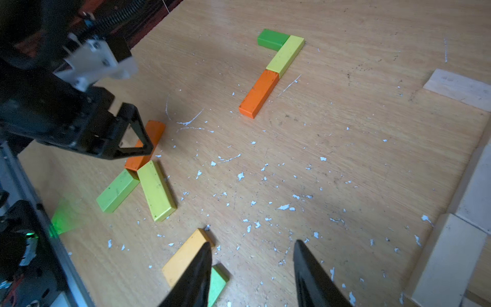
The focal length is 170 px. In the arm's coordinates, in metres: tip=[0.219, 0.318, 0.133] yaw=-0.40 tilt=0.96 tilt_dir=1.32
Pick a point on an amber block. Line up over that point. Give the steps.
Amber block: pixel (183, 255)
Where the gripper would land: (271, 249)
Error right in the image ~ -0.106 m
Error up in the image ~ -0.007 m
Image right, in the arm's axes = (cos(yaw), sin(yaw)) = (cos(-0.40), sin(-0.40)) = (0.921, -0.389)
Image up, in the arm's axes = (-sin(yaw), cos(yaw)) = (0.389, 0.921)
Move = error right * image right + error up * image up = -0.106 * (0.921, -0.389) + (-0.007) * (0.389, 0.921) = (-0.100, 0.035) m
New position = tip + move = (0.219, 0.318) + (-0.100, 0.035) = (0.119, 0.353) m
Length of the move = sqrt((-0.100)**2 + 0.035**2) = 0.106 m
Lined up to begin with (within 0.02 m)? 0.106 >= 0.02, so no
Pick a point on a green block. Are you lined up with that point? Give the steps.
Green block: pixel (219, 279)
Where the gripper would land: (271, 249)
Error right in the image ~ -0.059 m
Error up in the image ~ -0.028 m
Image right, in the arm's axes = (cos(yaw), sin(yaw)) = (cos(-0.40), sin(-0.40)) = (0.921, -0.389)
Image up, in the arm's axes = (-sin(yaw), cos(yaw)) = (0.389, 0.921)
Move = error right * image right + error up * image up = -0.059 * (0.921, -0.389) + (-0.028) * (0.389, 0.921) = (-0.065, -0.003) m
New position = tip + move = (0.219, 0.318) + (-0.065, -0.003) = (0.154, 0.315) m
Length of the move = sqrt((-0.065)**2 + (-0.003)**2) = 0.065 m
Lined up (within 0.02 m)? 0.065 >= 0.02, so no
